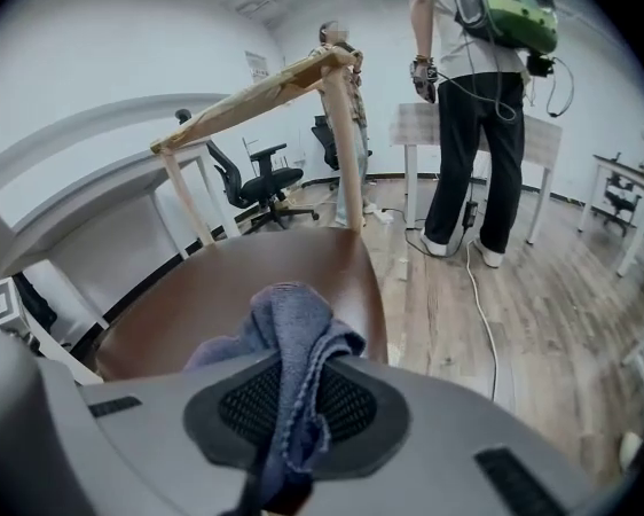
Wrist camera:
**Question:** depth check: the office chair at [280, 177] vs the cloth at [291, 320], which is farther
a) the office chair b) the cloth
**Answer:** a

**Question:** need distance the seat at [177, 297] to the cloth at [291, 320]
a) 2 centimeters b) 23 centimeters c) 5 centimeters d) 11 centimeters
**Answer:** b

**Question:** the seat at [177, 297] further than 10 centimeters from cam
a) No b) Yes
**Answer:** b

**Question:** Could you estimate how far pixel [424, 198] is from the camera?
a) 262 centimeters b) 157 centimeters
**Answer:** b

**Question:** Please tell me the depth of pixel [392, 303] as seen from the camera.
a) 64 centimeters b) 35 centimeters
**Answer:** a

